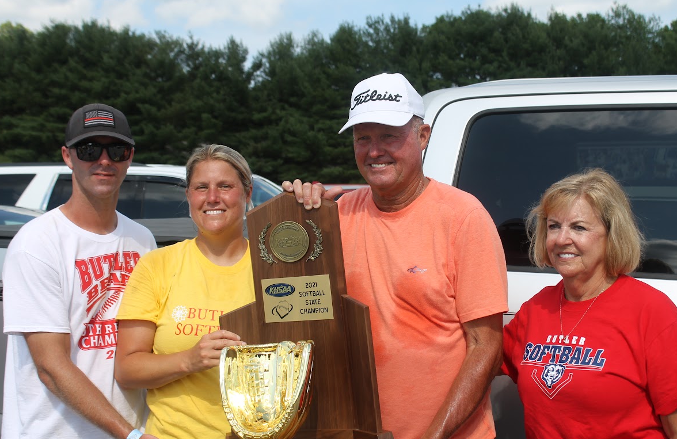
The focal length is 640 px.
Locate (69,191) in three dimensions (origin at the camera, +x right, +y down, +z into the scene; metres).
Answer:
(-2.87, -0.30, 6.87)

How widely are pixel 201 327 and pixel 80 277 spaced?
463 mm

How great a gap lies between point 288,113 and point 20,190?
66.1 feet

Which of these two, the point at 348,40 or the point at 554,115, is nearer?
the point at 554,115

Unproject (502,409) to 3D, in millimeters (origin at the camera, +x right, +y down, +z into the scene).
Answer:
(573, 664, 2229)

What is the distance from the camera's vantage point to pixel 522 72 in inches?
1091

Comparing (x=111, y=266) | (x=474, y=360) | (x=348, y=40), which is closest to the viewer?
(x=474, y=360)

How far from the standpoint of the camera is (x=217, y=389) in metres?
2.13

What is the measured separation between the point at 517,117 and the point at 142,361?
1.61 m

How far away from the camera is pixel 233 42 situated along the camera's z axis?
27.9 meters

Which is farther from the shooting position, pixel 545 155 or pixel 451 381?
pixel 545 155

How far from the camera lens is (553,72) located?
27.8m

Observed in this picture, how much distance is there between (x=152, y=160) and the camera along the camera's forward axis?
25.1m

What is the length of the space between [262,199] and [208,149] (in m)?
5.36

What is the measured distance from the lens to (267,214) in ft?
6.81

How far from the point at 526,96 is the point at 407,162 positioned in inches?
27.7

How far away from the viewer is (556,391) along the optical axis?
6.09ft

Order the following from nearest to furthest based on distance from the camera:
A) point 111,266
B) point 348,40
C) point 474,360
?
1. point 474,360
2. point 111,266
3. point 348,40

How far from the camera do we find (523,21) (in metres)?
29.1

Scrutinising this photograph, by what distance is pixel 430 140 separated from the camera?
2.52m

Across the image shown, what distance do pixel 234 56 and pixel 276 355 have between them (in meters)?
27.4

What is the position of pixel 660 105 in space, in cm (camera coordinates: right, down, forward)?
(114, -40, 226)
